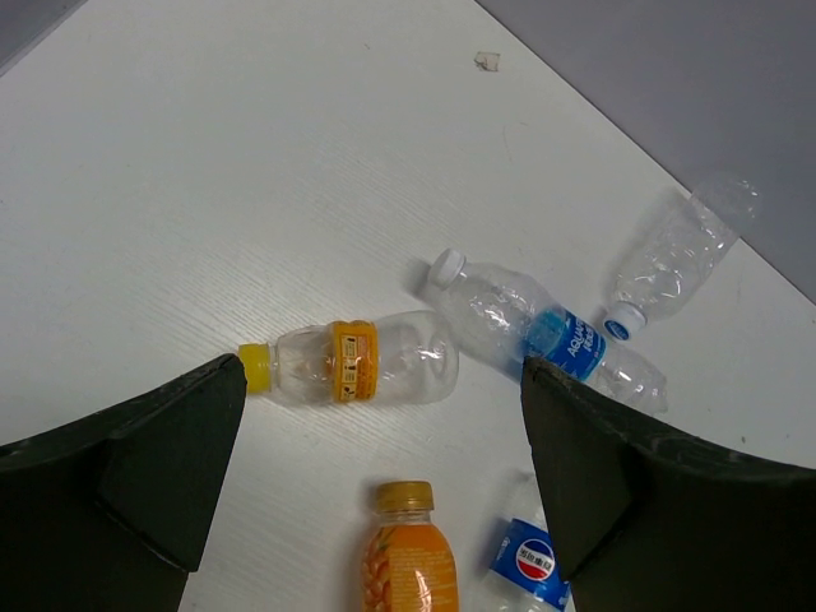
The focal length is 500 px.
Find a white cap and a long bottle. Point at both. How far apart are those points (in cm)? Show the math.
White cap: at (449, 264), depth ≈ 37.2 cm
Long bottle: at (505, 319), depth ≈ 38.1 cm
Gap across the image ≈ 6.0 cm
Depth gap = 38.1 - 37.2 = 0.9 cm
Total distance = √(gap across the image² + depth gap²) = √(6.0² + 0.9²) = 6.1 cm
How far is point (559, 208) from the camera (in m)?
0.480
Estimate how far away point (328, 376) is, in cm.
31.8
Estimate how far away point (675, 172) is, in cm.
54.3
